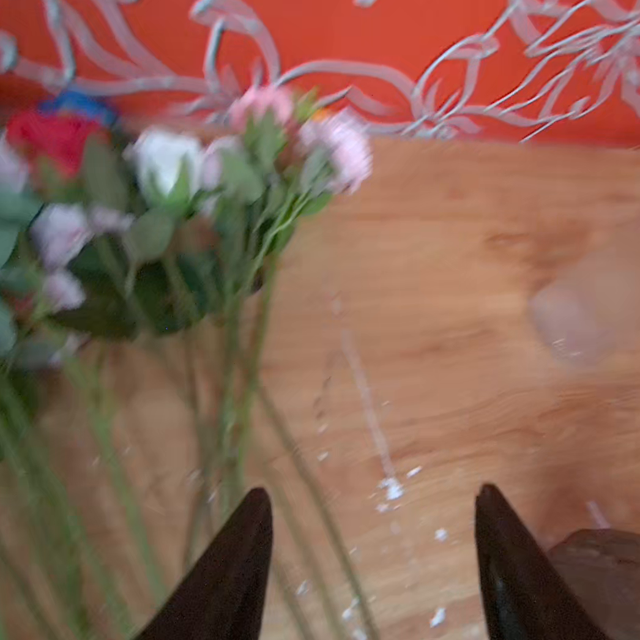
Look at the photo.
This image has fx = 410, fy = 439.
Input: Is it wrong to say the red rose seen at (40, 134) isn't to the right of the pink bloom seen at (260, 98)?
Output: No.
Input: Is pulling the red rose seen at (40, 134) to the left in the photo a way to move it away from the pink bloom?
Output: Yes.
